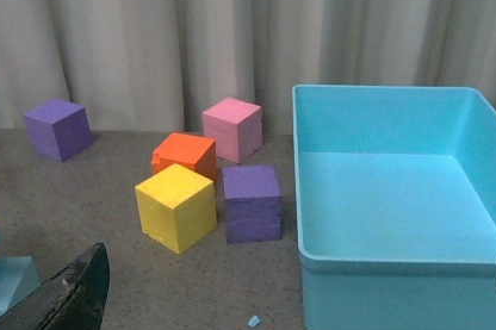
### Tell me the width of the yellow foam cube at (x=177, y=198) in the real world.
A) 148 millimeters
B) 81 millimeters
B

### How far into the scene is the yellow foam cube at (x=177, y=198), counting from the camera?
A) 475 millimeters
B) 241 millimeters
A

